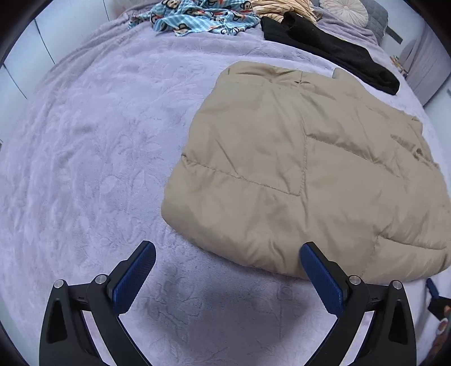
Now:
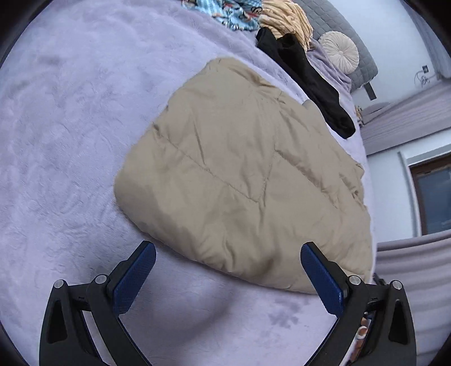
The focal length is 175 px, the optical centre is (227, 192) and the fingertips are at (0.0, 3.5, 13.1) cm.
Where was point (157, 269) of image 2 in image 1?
[218, 278]
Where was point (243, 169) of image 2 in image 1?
[278, 167]
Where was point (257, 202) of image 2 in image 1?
[299, 196]
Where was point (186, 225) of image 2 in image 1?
[227, 234]
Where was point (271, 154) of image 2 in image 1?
[303, 141]
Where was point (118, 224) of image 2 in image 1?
[178, 243]
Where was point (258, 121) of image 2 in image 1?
[279, 113]
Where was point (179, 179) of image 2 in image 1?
[214, 194]
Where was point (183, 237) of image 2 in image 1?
[227, 245]
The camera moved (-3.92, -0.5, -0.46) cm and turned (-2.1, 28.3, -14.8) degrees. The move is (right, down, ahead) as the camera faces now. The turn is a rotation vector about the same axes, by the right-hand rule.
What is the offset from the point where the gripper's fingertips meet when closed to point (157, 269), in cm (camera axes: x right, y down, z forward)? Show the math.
Match in image 1: (218, 278)
Lens distortion: too large to triangulate
Estimated depth ~ 13.1 cm
Right of the camera ~ -6.0 cm
Down from the camera ~ 6.6 cm
From the fingertips = (right, down, depth) - fingertips = (-6.0, 6.6, 13.1) - (0.0, 3.5, 13.1) = (-6.0, 3.1, 0.0) cm
Is that point where the fingertips would close? no
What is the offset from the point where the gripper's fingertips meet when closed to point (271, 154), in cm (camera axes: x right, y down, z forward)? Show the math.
Match in image 1: (303, 141)
Lens distortion: too large to triangulate
Estimated depth ~ 18.0 cm
Right of the camera ~ 4.8 cm
Down from the camera ~ -4.0 cm
From the fingertips = (right, down, depth) - fingertips = (4.8, -4.0, 18.0) - (0.0, 3.5, 13.1) = (4.8, -7.5, 4.9) cm
Is that point where the fingertips would close? no
